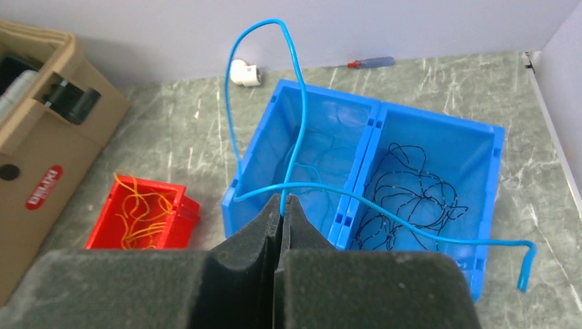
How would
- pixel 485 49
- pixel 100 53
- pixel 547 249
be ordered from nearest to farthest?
1. pixel 547 249
2. pixel 485 49
3. pixel 100 53

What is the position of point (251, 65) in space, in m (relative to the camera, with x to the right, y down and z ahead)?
(-0.089, -0.194, 0.589)

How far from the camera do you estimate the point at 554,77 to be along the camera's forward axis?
0.50 m

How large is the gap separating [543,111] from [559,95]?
0.04 m

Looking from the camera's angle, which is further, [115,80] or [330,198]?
[115,80]

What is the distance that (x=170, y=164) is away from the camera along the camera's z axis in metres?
0.54

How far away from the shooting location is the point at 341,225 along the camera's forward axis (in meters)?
0.34

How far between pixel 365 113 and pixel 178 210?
0.30m

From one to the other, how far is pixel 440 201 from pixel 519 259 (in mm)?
123

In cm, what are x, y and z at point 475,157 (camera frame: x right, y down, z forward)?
(24.4, -0.8, 40.3)

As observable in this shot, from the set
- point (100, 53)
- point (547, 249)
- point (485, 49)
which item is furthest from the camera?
point (100, 53)

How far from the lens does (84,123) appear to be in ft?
1.68

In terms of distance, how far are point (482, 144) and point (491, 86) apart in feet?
0.63

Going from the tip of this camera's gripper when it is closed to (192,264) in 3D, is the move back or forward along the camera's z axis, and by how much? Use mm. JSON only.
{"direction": "back", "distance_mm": 117}

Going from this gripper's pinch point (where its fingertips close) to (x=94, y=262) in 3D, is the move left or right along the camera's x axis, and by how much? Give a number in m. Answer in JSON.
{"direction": "left", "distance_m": 0.016}

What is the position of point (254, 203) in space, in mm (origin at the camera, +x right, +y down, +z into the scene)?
(-63, 61, 454)

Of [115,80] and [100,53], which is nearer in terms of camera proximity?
[100,53]

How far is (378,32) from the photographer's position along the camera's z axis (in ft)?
1.68

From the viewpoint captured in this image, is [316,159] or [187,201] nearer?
[187,201]

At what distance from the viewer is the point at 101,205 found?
1.741 ft

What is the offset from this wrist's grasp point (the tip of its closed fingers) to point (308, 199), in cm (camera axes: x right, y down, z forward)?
(2.5, 4.0, 32.7)

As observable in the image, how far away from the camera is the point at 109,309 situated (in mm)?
29

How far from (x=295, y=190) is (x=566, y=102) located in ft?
1.52

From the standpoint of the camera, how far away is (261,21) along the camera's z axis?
18.10 inches

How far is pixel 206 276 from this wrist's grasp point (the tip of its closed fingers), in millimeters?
115

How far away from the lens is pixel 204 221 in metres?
0.49

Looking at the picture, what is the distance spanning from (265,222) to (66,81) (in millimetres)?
504
